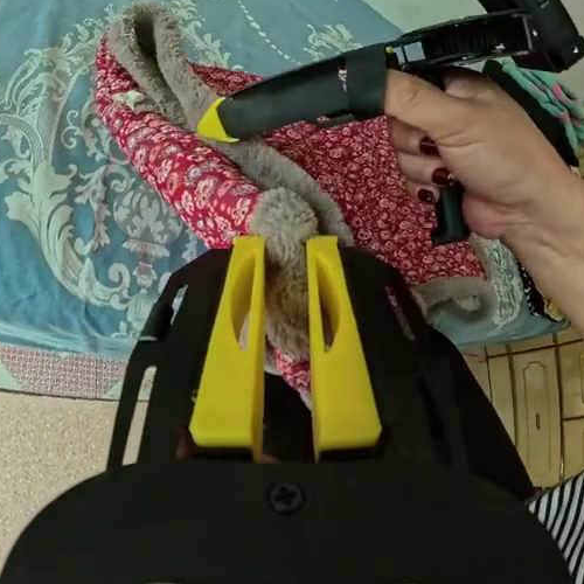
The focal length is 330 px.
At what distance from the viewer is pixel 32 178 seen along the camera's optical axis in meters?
0.259

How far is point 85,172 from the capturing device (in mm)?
299

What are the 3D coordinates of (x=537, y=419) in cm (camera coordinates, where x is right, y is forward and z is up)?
(140.8, 152.7, -77.9)

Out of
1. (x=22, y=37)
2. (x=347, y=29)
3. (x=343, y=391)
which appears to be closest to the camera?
(x=343, y=391)

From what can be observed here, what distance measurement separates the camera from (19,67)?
25.4cm

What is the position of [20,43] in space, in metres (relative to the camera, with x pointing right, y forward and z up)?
(-0.358, 0.254, 0.309)

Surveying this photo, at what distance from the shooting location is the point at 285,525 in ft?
0.159

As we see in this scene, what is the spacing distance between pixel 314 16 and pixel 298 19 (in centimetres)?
8.0

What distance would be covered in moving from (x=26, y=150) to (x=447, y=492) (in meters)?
0.417

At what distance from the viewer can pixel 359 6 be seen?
0.797 meters

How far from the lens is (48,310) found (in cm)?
26.9

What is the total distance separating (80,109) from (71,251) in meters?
0.181

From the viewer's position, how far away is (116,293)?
0.302m

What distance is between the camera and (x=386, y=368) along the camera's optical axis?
78mm

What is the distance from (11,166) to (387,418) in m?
0.391

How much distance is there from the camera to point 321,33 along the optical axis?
2.052 ft

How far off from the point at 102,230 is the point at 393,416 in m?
0.327

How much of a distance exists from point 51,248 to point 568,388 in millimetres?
2155

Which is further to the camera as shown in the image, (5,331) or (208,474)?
(5,331)

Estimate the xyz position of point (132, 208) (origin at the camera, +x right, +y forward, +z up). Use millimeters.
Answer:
(-173, 323, 87)

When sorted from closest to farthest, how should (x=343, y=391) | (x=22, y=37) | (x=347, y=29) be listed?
(x=343, y=391) → (x=22, y=37) → (x=347, y=29)

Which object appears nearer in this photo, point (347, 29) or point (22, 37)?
point (22, 37)

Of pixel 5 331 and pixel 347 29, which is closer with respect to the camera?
pixel 5 331
